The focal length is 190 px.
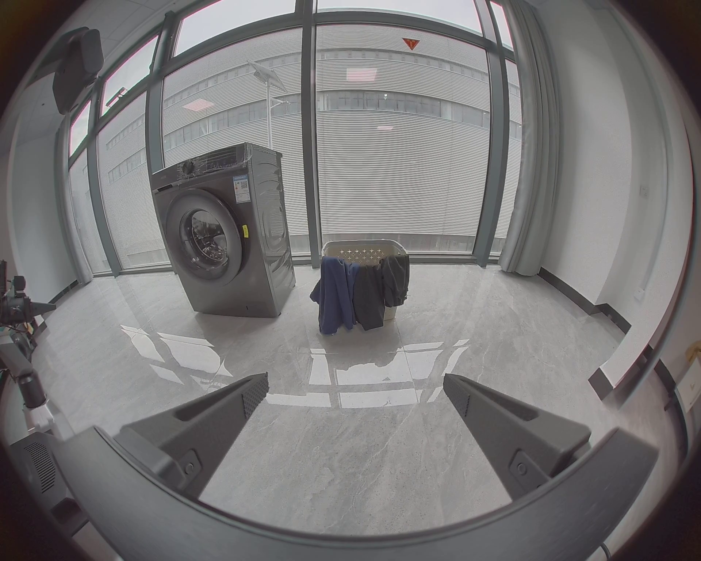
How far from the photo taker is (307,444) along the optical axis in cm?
45.4

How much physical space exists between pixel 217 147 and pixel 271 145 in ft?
1.601

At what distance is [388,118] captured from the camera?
3.717ft

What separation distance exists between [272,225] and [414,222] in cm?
115.3

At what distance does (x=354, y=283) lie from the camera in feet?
2.573

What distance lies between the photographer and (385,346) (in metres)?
0.811

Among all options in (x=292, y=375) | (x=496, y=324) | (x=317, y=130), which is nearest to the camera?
(x=292, y=375)

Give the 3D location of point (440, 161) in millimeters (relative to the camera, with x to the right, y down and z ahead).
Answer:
(721, -953, 1282)

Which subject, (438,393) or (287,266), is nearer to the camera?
(438,393)

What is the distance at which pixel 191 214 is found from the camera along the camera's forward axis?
699 mm

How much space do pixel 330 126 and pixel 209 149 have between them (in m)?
1.014

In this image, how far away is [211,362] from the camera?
0.696 metres

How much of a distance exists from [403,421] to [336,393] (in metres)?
0.248

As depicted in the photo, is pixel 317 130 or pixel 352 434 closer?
pixel 352 434

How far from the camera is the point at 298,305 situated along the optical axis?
1.090 m

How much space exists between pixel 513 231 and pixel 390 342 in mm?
1439

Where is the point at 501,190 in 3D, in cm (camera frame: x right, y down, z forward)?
(123.8, -73.6, 121.9)

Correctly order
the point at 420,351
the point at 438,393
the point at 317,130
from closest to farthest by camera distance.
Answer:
the point at 438,393, the point at 420,351, the point at 317,130

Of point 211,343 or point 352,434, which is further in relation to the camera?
point 211,343

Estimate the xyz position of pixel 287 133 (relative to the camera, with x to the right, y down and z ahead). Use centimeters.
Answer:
(-46.5, -107.6, 114.4)

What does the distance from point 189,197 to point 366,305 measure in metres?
0.919

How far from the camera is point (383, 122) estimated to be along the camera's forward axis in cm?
115.0

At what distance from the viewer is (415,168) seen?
1317 mm
